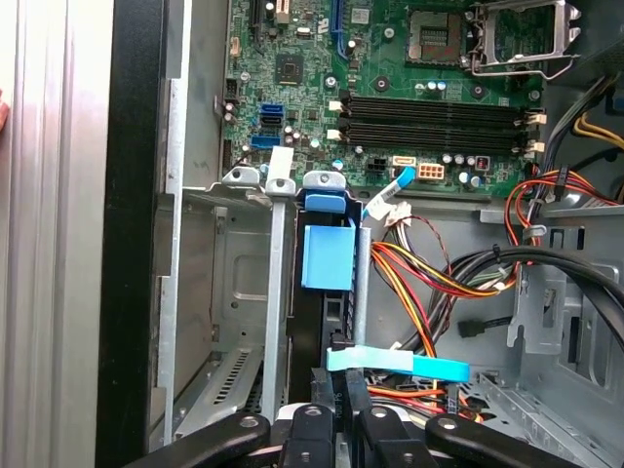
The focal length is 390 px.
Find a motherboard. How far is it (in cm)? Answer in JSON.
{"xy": [365, 85], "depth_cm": 29.4}
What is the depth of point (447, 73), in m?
0.294
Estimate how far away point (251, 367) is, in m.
0.265
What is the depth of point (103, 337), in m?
0.143
